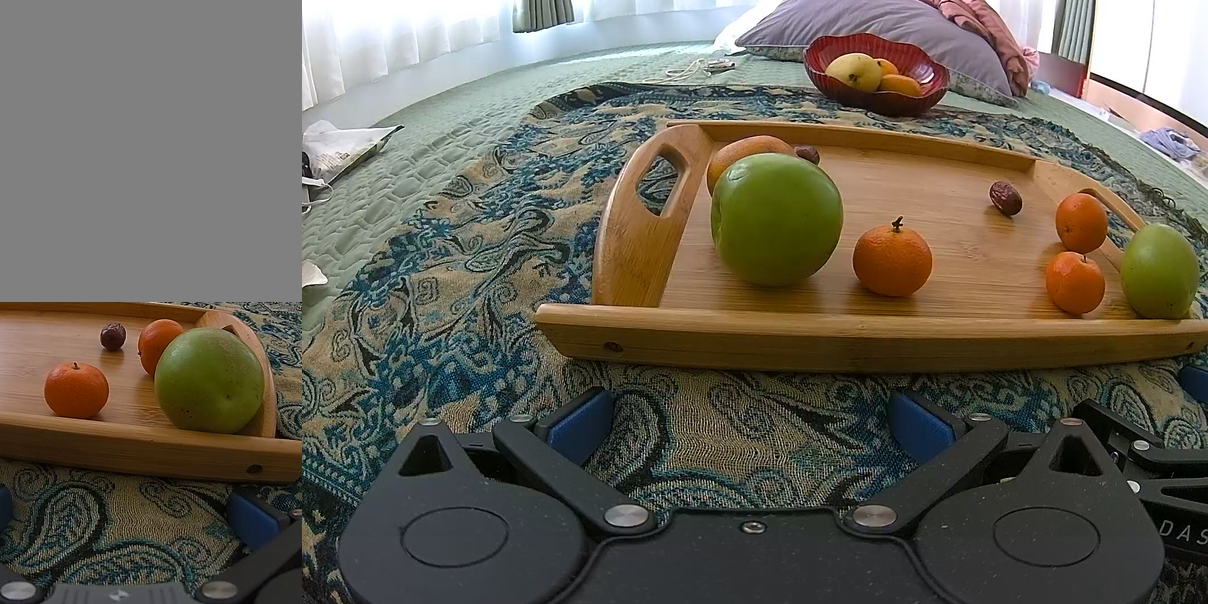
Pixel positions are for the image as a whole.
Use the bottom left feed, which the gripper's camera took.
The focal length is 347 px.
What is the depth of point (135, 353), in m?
0.277
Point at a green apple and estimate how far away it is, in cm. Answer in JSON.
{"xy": [208, 379], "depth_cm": 15.1}
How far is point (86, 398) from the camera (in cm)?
18.0
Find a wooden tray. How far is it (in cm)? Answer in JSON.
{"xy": [32, 433], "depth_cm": 15.5}
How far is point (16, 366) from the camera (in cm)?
24.7
